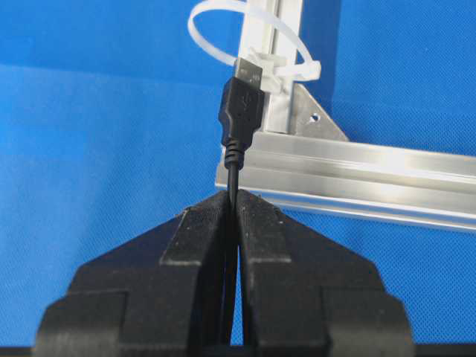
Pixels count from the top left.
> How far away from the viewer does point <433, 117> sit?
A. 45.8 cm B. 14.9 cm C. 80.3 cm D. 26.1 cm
D
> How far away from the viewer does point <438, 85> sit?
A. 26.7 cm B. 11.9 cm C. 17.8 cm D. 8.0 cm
A
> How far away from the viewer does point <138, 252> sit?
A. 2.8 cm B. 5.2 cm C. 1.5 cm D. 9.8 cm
D
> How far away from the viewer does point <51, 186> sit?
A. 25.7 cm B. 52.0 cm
A
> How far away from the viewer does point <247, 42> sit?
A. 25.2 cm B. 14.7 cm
A
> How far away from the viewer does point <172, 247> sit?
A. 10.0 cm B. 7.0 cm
A
